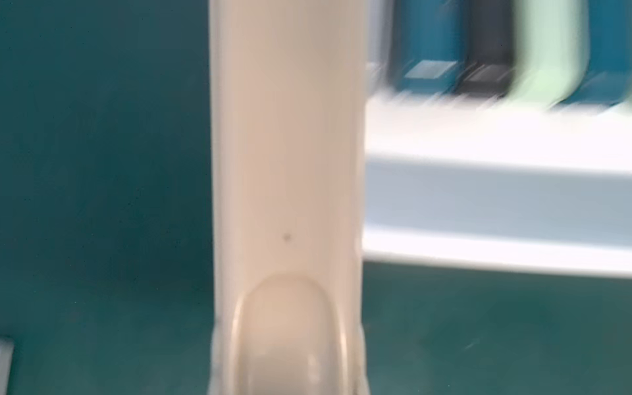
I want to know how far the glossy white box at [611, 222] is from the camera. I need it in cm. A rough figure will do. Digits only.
24
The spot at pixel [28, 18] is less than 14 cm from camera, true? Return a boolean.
false
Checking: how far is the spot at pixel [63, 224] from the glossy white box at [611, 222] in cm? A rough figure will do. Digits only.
28
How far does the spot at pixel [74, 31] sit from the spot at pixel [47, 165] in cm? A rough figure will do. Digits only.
7
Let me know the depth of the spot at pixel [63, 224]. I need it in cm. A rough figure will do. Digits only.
21
